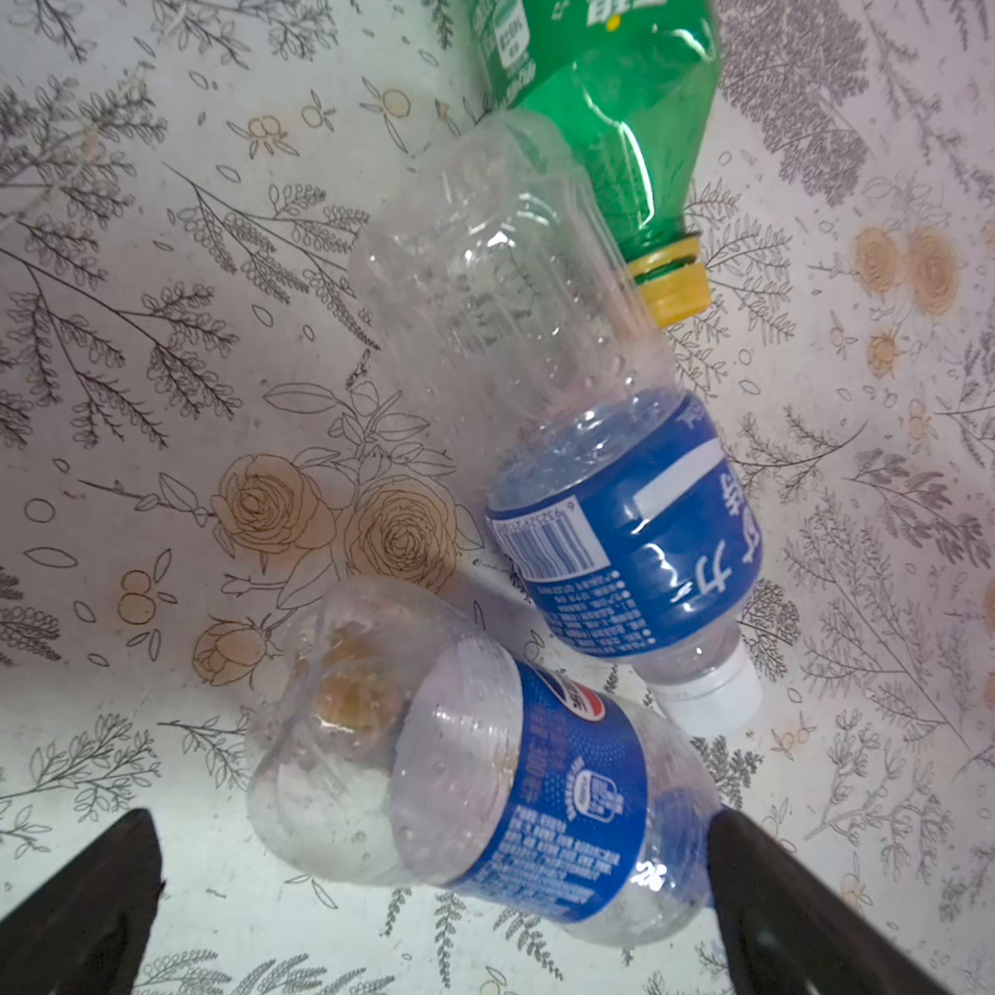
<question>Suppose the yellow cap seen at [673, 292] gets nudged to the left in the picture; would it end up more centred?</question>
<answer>yes</answer>
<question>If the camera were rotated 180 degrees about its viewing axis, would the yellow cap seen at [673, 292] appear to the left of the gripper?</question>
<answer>yes</answer>
